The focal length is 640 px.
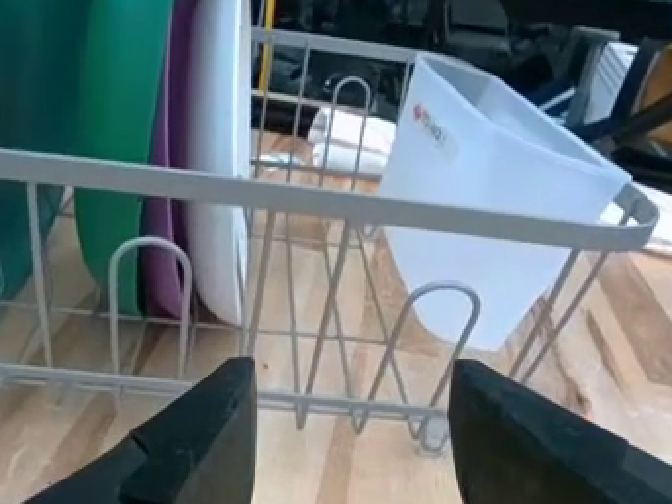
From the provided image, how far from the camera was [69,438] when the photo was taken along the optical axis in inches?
11.17

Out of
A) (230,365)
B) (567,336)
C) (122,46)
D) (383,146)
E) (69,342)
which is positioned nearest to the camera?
(230,365)

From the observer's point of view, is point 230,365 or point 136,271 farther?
point 136,271

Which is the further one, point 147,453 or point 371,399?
point 371,399

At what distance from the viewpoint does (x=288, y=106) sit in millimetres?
792

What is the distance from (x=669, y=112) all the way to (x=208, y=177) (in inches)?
27.32

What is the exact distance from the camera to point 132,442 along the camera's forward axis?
0.07 metres

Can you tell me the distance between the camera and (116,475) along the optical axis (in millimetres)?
63

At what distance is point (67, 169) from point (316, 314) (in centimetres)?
23.9

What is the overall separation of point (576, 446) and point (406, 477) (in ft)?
0.80

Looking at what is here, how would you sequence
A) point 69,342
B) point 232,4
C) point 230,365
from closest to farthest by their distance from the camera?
point 230,365, point 232,4, point 69,342

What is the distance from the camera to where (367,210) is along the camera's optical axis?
21.7cm

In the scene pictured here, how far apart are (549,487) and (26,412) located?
0.29 m

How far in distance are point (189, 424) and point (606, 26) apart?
1164 millimetres

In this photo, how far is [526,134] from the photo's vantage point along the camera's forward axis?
344 mm

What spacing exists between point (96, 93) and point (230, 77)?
6.1 cm

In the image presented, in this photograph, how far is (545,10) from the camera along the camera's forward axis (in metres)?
1.08

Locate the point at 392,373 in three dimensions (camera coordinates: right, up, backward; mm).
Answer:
(32, -72, -376)

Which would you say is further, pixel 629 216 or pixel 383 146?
pixel 383 146

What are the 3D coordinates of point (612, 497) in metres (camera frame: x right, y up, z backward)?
(0.027, -0.024, -0.063)

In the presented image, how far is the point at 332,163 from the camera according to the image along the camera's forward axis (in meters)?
0.67

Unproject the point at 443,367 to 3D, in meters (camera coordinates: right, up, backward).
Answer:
(0.064, -0.070, -0.389)

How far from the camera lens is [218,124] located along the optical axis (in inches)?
10.72
